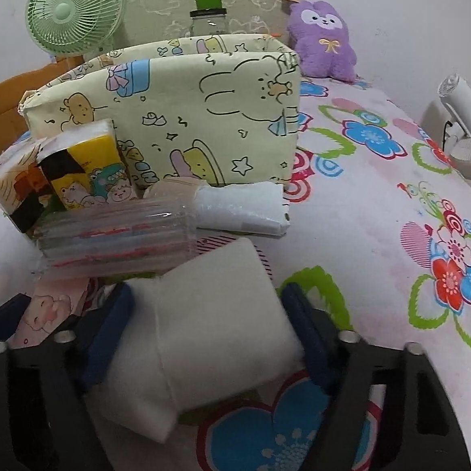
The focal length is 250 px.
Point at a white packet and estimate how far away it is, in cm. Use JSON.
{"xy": [245, 208], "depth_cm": 14.5}
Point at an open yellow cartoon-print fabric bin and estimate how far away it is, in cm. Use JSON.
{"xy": [193, 119], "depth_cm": 14.0}
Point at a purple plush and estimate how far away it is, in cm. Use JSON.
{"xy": [324, 43], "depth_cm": 34.7}
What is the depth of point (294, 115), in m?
0.13
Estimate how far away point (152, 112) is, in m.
0.14
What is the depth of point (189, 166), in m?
0.17
